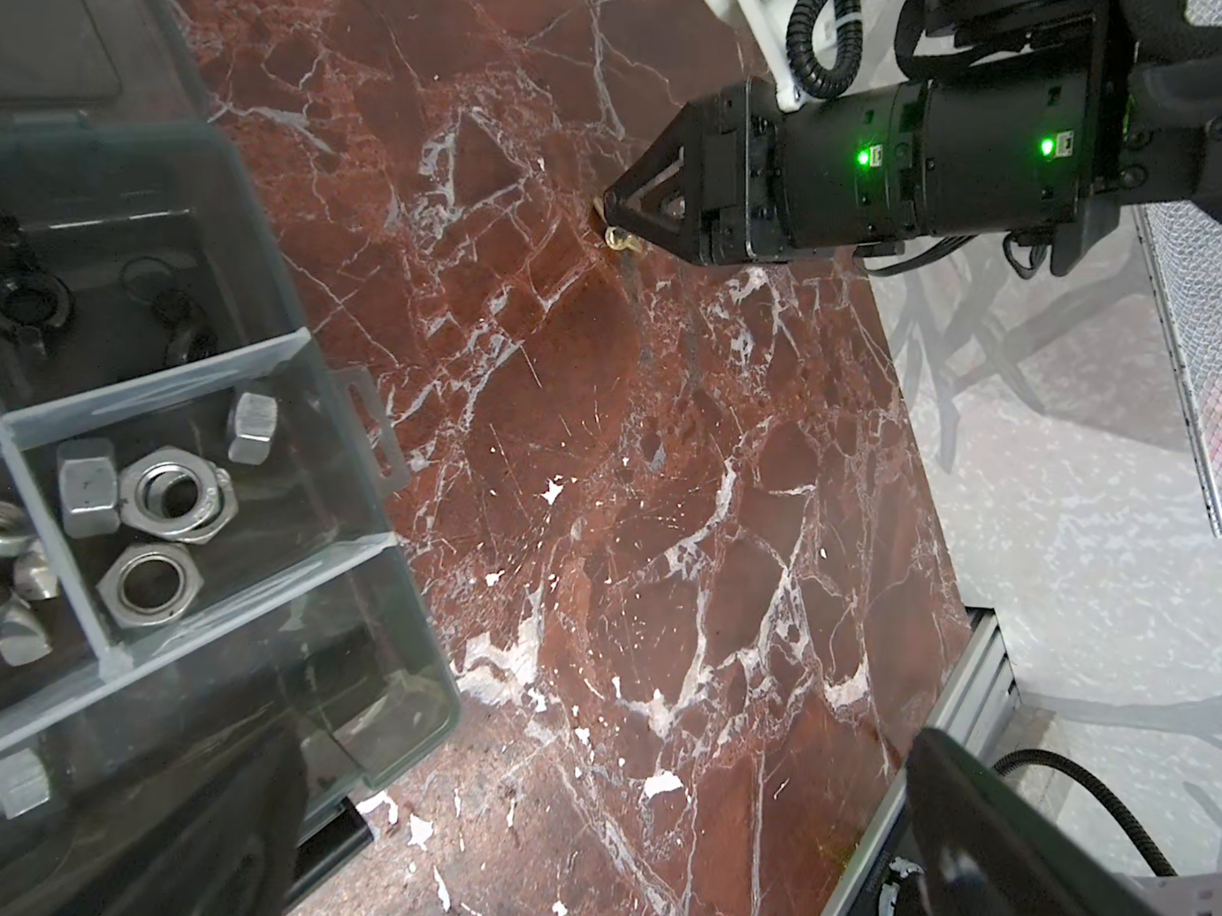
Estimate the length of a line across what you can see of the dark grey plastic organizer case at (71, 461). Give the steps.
Physical size ~ 16.1 cm
Opposite edges: (30, 124), (104, 725)
Size in pixels = sqrt((104 - 30)**2 + (725 - 124)**2) = 606 px
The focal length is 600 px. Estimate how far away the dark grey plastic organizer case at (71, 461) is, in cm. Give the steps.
Depth = focal length * physical size / size in pixels = 600 * 16.1 / 606 = 15.9 cm
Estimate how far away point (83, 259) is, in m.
0.191
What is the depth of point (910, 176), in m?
0.222
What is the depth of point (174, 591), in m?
0.191
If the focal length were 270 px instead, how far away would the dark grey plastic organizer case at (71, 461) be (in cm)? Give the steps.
Depth = focal length * physical size / size in pixels = 270 * 16.1 / 606 = 7.2 cm
